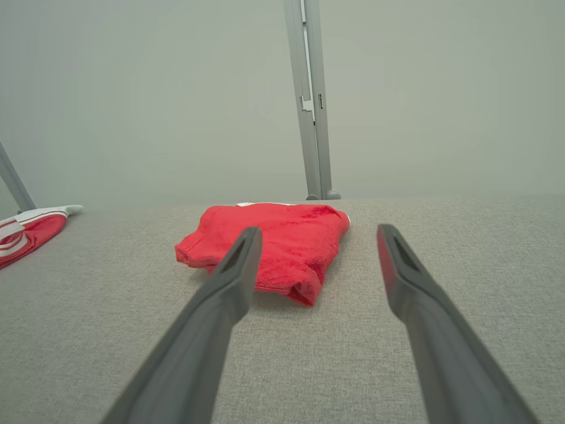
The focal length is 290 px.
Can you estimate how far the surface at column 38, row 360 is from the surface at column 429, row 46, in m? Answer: 0.821 metres
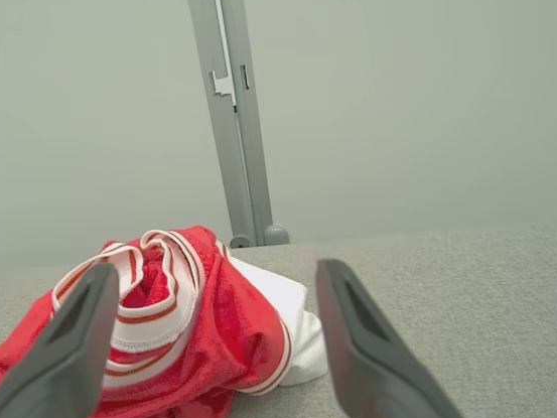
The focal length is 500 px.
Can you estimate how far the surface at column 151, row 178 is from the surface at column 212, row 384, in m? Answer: 0.597 metres
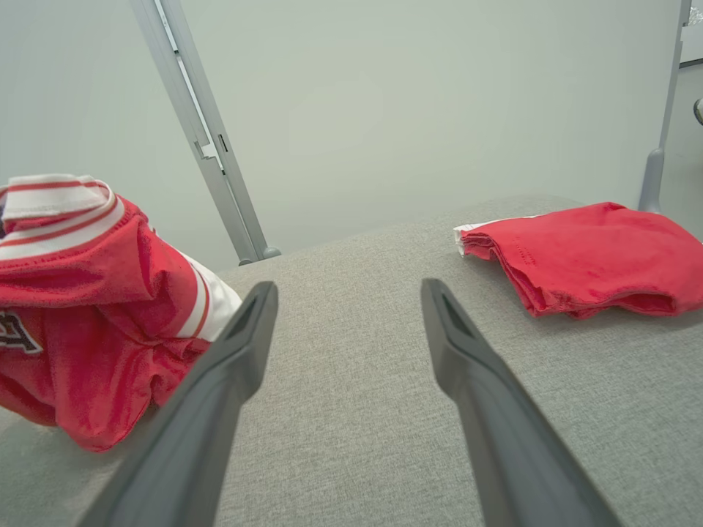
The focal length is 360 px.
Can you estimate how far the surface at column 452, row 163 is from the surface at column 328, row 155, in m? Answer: 0.277 metres
